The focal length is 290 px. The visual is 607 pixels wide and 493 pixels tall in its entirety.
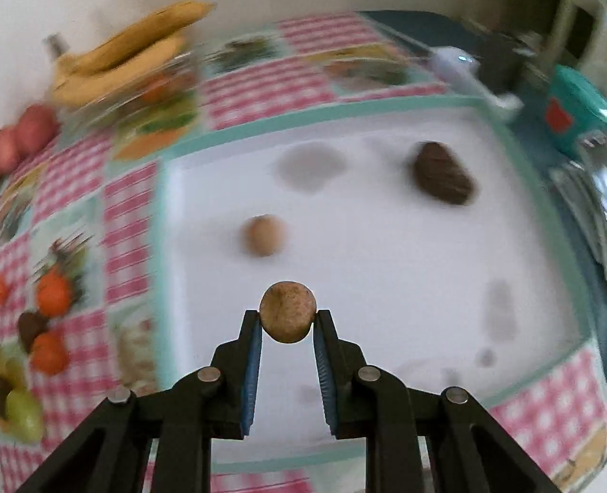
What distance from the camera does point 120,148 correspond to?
25.4cm

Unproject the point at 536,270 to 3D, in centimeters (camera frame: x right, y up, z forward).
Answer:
(18.4, -1.9, 17.7)

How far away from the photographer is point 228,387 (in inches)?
2.95

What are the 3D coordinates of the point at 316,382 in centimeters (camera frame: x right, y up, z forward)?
(0.9, -8.2, 16.2)

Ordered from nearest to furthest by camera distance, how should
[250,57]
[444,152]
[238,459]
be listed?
[238,459] < [444,152] < [250,57]

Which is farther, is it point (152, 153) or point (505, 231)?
point (152, 153)

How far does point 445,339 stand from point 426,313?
0.022 metres

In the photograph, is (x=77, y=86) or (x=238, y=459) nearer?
(x=238, y=459)

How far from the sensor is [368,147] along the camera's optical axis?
22.6 centimetres

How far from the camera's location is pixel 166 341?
15.3 centimetres

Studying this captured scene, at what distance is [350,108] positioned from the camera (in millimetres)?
212

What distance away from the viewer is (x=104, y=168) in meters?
0.244

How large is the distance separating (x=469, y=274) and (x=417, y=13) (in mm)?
477

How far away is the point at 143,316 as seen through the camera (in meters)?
0.187

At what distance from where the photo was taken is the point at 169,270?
185 mm

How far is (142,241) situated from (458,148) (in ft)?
0.923

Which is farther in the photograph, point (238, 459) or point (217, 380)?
point (238, 459)

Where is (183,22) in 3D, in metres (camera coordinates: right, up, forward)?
(-0.131, 0.254, 0.238)

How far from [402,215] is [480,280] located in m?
0.074

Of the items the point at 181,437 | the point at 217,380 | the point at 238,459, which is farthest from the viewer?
the point at 238,459

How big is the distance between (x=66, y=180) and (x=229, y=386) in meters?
0.322

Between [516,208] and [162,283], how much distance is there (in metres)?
0.276

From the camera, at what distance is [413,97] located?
0.211m
